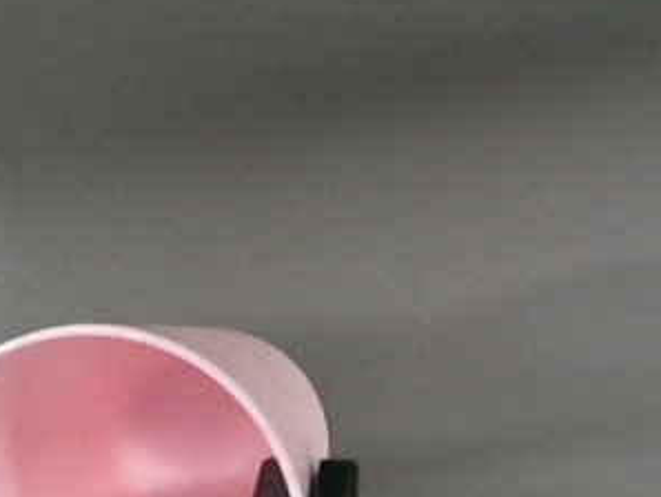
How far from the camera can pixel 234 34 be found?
0.330 meters

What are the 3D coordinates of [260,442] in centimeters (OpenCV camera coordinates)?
(-1.9, 5.4, 24.3)

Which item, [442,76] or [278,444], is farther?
[442,76]

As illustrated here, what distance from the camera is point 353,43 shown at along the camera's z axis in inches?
12.88

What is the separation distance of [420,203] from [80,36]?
0.148m

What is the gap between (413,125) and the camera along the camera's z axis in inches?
12.89

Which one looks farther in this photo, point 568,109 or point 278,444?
point 568,109

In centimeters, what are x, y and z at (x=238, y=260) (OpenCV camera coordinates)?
(-3.6, 0.5, 33.5)

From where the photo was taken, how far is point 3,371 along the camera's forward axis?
0.190 m

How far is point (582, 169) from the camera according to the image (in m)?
0.324

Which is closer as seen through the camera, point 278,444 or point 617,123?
point 278,444

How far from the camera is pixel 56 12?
0.335 m

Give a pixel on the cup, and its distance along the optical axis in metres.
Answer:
(85, 473), 0.222 metres

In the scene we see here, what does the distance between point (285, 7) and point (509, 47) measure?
0.286 ft

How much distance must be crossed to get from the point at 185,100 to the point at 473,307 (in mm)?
137

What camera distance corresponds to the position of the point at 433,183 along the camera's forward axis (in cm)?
32.8

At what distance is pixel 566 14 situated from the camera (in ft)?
1.052

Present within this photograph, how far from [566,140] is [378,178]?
0.240ft
